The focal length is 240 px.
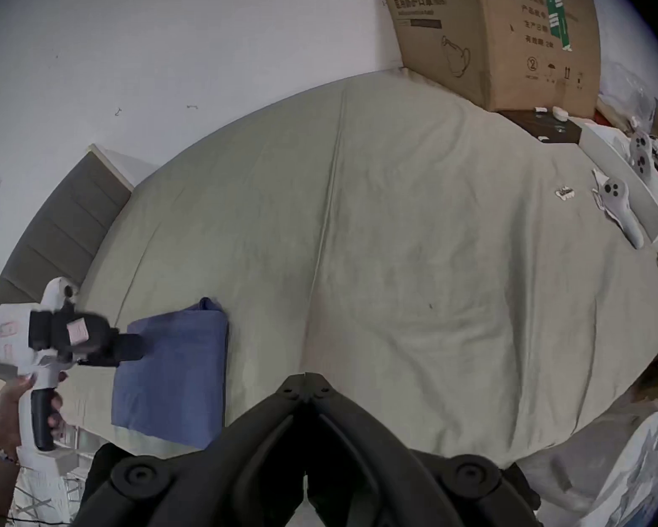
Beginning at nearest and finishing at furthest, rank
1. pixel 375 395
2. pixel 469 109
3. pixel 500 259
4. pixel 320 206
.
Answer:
1. pixel 375 395
2. pixel 500 259
3. pixel 320 206
4. pixel 469 109

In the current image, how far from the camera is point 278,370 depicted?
0.24m

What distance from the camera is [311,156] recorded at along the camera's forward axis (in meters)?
0.47

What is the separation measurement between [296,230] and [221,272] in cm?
13.8

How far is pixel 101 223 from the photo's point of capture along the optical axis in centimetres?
76.1

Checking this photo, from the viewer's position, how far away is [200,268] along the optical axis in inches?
14.77

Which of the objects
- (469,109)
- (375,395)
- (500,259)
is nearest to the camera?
(375,395)

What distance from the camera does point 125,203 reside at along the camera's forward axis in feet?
3.03

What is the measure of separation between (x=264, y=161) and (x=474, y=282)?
19.48 inches

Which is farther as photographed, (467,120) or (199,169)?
(199,169)

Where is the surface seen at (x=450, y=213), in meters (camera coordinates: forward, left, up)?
(0.294, -0.164, 0.068)

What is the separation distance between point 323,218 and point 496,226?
244 mm

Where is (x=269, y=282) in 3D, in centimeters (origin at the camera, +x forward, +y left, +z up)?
(31.1, 7.9, -2.6)

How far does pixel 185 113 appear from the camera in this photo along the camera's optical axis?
0.82 m

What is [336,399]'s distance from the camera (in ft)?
0.27

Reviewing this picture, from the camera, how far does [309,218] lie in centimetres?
36.0

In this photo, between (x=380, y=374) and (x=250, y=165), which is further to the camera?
(x=250, y=165)

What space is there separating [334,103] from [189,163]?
0.57 metres

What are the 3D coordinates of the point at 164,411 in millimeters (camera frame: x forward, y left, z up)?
(202, 193, -177)

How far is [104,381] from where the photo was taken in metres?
0.29

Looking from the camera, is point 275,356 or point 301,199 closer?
point 275,356

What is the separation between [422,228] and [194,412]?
35.3 cm

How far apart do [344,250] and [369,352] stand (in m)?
0.13
